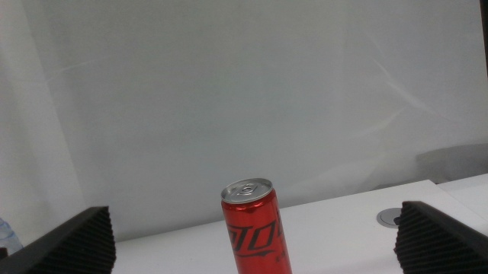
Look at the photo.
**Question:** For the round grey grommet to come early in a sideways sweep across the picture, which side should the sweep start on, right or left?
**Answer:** right

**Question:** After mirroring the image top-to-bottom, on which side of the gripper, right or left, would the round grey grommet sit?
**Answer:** right

